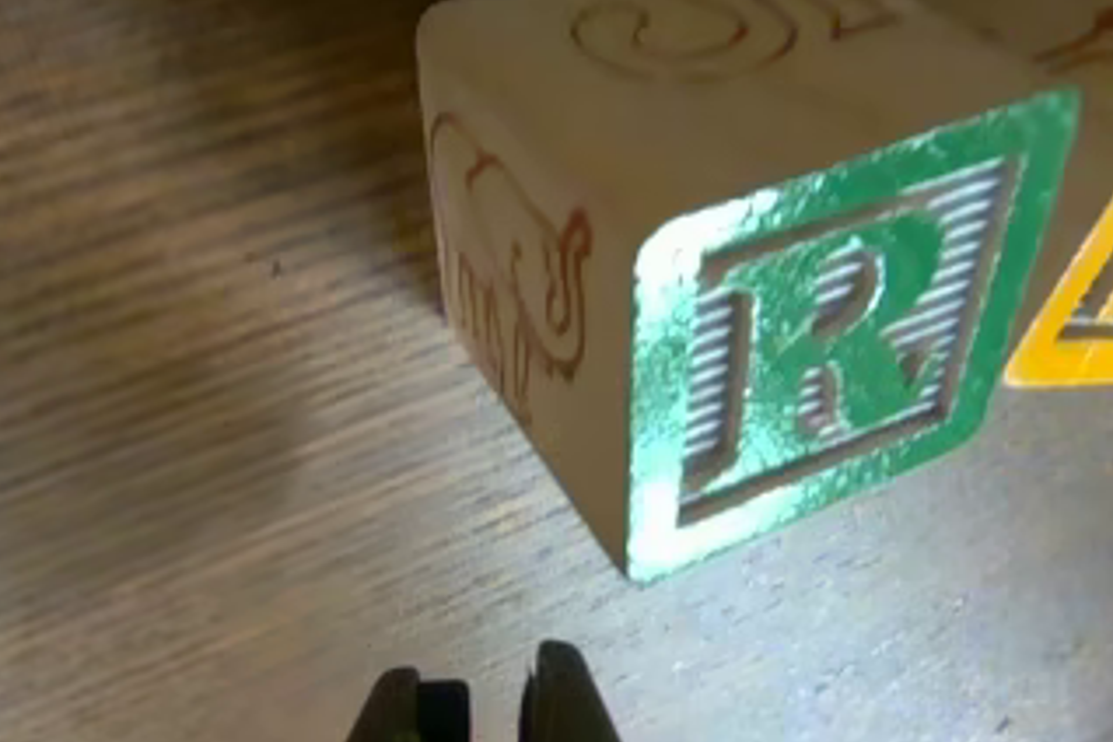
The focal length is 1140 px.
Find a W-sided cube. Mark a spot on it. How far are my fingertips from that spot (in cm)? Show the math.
Where the fingertips would meet: pixel (440, 727), depth ≈ 9.5 cm
W-sided cube: pixel (747, 159), depth ≈ 6.2 cm
Forward = object depth − fingertip depth = 6.2 − 9.5 = -3.3 cm
Right of the fingertips ≈ 1.7 cm
Down from the fingertips ≈ -4.3 cm
Total distance = √(forward² + right² + down²) = √((-3.3)² + 1.7² + (-4.3)²) = 5.7 cm
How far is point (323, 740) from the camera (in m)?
0.13
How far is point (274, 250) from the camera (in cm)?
8.6
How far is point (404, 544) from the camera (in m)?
0.11
